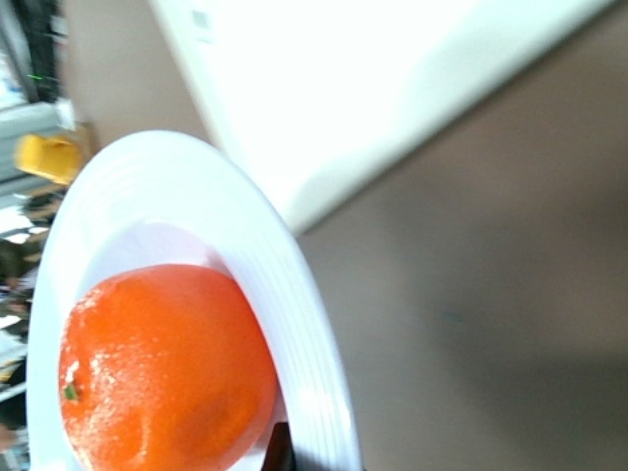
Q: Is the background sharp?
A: No, it's blurry.
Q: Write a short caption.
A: An orange citrus fruit sits in a white dish above a blurry grey-brown surface.
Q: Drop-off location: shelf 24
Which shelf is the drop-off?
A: The drop-off is shelf 24.
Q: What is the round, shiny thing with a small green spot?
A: It is an orange citrus fruit, like a mandarin.
Q: What's the front-to-back distance from the point at (194,386) to the point at (70,233), relative to the camera?
A: About 8.0 cm.
